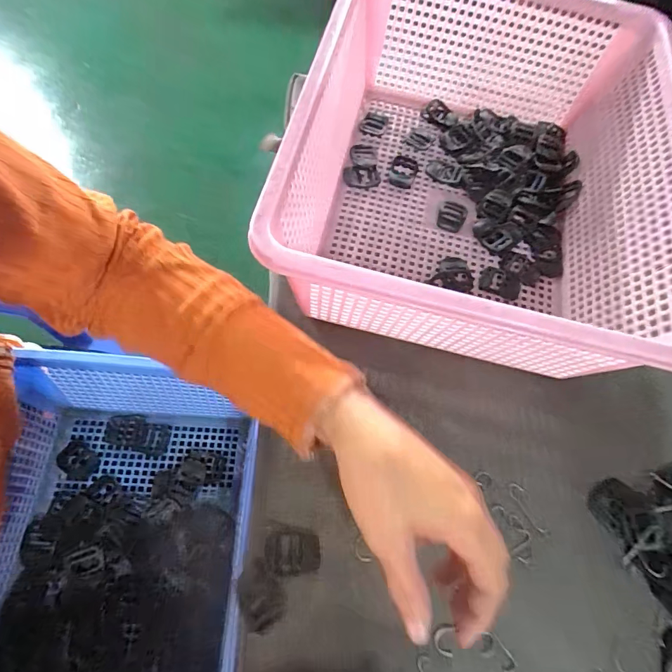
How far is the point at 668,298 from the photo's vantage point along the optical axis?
0.955ft

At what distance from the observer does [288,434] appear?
23.8 cm

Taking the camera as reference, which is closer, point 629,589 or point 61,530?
point 629,589

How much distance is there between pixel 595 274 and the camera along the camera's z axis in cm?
37.2

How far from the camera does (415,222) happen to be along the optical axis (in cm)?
42.3

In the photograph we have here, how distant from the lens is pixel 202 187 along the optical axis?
1839mm

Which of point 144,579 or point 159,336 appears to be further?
point 144,579

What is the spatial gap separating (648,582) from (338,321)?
1.010 feet

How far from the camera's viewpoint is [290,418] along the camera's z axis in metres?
0.230

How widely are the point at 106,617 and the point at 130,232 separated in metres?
0.340

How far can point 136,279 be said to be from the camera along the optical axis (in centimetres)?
25.3

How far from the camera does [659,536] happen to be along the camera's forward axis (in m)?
0.306

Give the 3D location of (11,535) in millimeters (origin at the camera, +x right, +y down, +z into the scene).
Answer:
(-281, 173, 350)

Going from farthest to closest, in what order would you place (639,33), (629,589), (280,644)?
(639,33) → (629,589) → (280,644)

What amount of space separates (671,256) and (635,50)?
28.0 centimetres

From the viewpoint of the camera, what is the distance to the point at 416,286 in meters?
0.236

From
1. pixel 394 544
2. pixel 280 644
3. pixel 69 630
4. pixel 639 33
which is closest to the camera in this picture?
pixel 394 544

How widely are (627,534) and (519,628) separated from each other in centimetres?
11.2

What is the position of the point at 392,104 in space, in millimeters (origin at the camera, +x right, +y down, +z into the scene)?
(69, -282, 493)

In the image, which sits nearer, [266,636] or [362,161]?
[266,636]

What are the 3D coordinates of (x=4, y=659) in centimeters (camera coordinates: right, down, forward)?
(-27.7, 27.0, 33.7)

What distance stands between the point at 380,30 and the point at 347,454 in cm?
47.3

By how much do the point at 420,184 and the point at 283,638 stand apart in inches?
16.91
